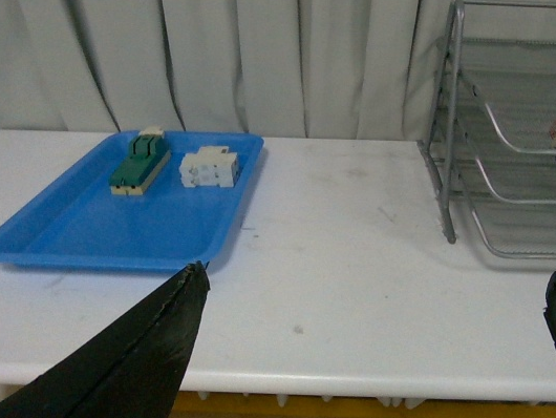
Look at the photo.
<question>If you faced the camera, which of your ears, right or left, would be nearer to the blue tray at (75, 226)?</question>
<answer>right</answer>
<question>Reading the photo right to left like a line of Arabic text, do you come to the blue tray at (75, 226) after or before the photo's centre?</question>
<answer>after</answer>
